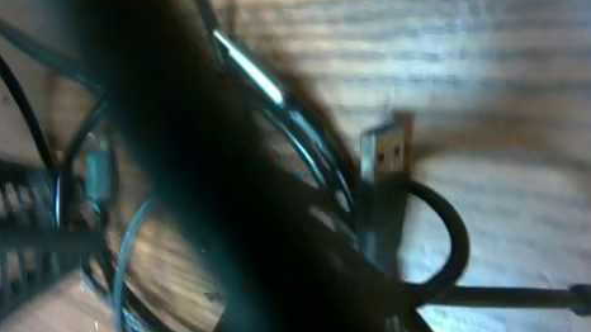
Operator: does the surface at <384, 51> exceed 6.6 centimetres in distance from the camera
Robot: yes
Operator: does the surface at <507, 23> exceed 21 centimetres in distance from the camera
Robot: no
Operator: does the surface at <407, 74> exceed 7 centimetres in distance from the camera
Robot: yes
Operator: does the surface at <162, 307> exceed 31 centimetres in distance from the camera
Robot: no
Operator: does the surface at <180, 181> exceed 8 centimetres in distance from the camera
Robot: yes
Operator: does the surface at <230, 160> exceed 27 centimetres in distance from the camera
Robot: no
